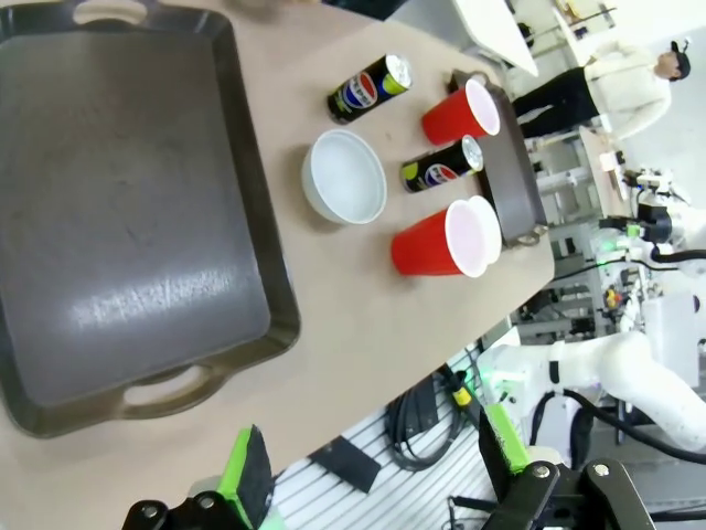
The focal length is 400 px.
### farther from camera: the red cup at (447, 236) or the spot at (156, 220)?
The red cup at (447, 236)

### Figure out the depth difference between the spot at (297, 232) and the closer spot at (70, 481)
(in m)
About 0.228 m

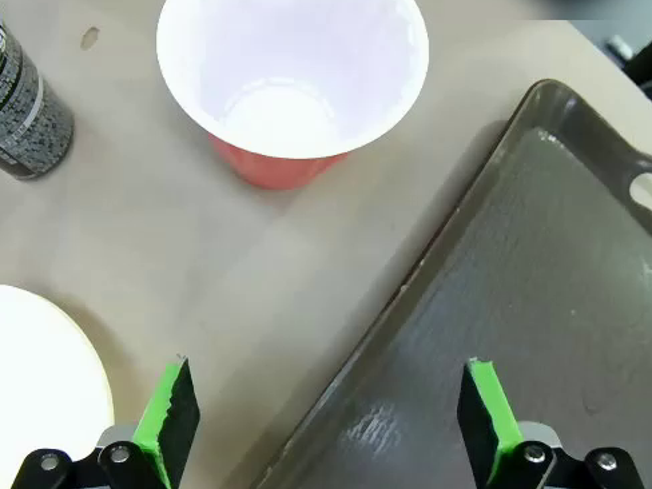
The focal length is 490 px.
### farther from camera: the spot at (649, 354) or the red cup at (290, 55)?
The spot at (649, 354)

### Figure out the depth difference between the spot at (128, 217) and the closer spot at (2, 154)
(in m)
About 0.055 m

